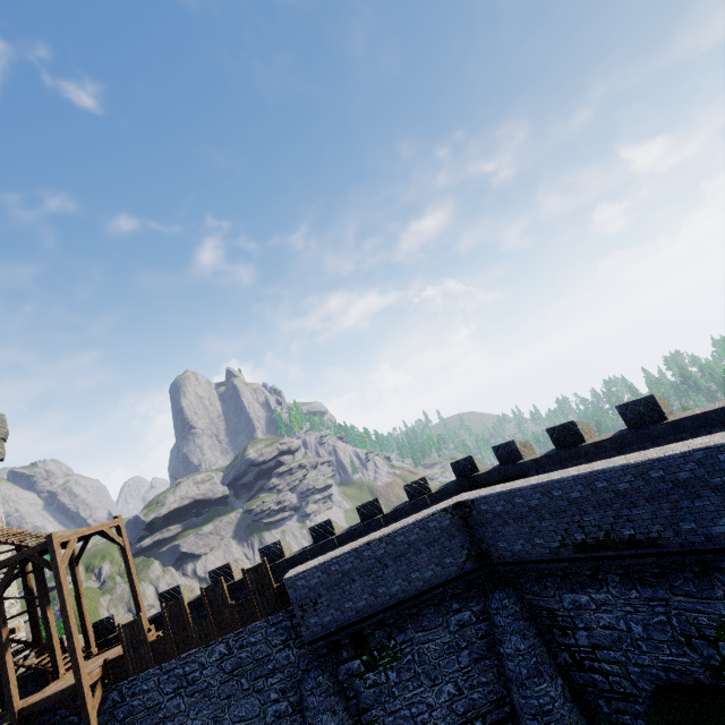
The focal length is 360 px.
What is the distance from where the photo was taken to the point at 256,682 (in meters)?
15.2

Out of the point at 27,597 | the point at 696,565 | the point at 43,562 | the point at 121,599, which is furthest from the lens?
the point at 121,599

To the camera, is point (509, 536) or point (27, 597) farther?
point (27, 597)

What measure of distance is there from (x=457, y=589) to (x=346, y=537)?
21.4ft

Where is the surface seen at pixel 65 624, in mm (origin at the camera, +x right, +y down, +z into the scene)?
(-12426, 10959, 15148)

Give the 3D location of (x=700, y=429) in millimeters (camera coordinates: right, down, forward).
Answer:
(11726, 2337, 12570)

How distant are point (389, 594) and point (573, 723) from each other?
285 inches

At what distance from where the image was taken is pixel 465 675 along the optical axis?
1454 centimetres

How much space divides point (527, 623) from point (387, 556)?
5.72 metres

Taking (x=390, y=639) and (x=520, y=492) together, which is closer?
(x=520, y=492)

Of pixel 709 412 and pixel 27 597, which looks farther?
pixel 27 597

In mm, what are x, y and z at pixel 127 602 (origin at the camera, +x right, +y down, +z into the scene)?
(-46242, 47133, 71312)

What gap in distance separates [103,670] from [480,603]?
1637cm

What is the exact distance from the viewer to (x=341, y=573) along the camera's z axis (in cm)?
1527

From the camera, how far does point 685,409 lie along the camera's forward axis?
242 feet

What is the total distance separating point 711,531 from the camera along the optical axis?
9680mm

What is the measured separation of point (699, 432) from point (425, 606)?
12239 millimetres

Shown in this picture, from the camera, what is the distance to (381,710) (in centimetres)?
1457

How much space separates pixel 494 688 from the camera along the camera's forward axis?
14.4 m

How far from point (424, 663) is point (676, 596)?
950 centimetres

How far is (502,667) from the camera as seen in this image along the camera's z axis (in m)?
14.5

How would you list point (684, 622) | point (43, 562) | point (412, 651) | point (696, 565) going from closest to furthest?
point (696, 565) < point (684, 622) < point (412, 651) < point (43, 562)

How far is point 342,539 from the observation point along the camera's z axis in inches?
761
